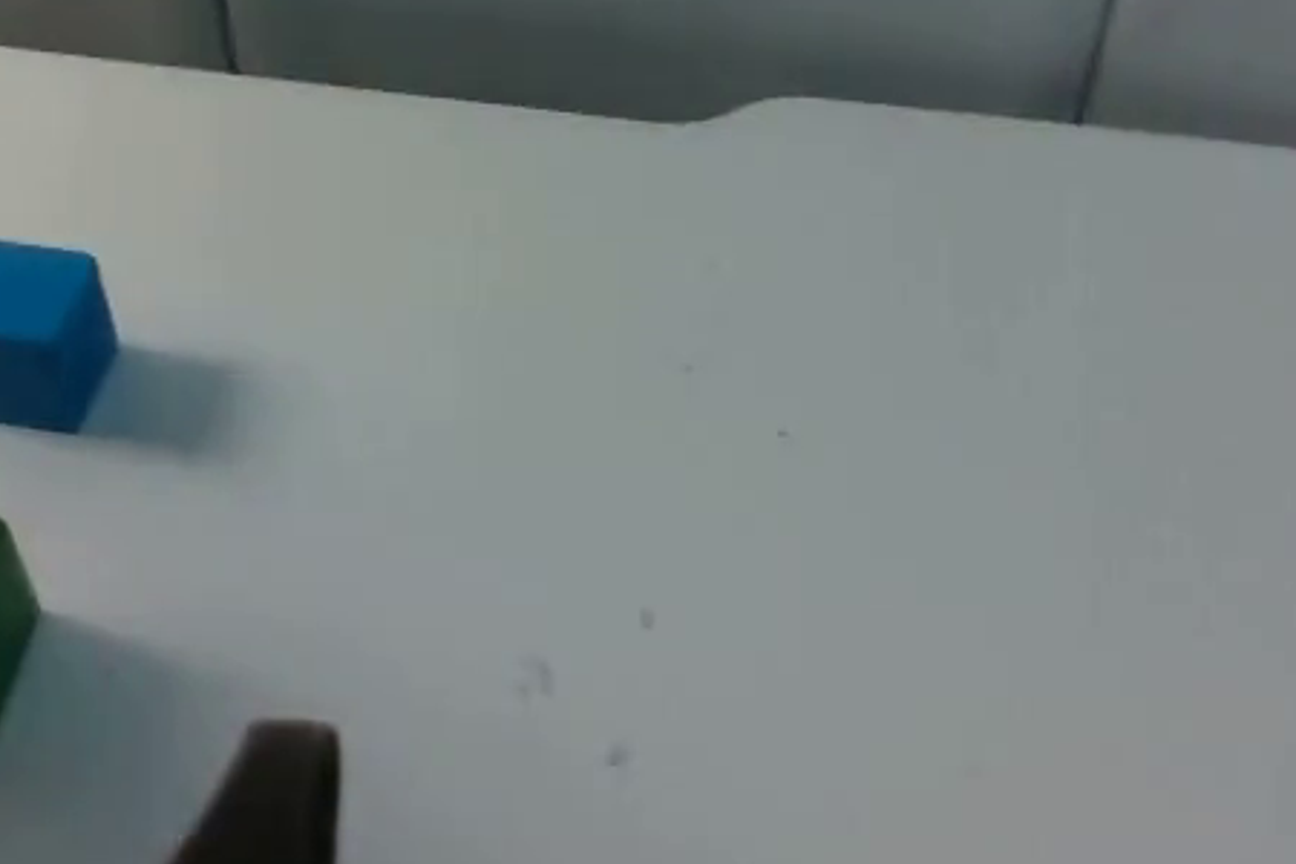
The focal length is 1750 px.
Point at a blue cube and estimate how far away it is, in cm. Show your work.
Location: (21, 332)
Edge pixels: (6, 421), (32, 245)
Apparent span = √((32 - 6)² + (421 - 245)²) = 178 px
Actual span ≈ 6.6 cm
Depth = focal length × actual span / apparent span = 1750 × 6.6 / 178 = 64.9 cm
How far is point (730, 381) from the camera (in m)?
0.66
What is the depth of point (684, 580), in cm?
59.6
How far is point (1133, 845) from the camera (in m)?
0.53
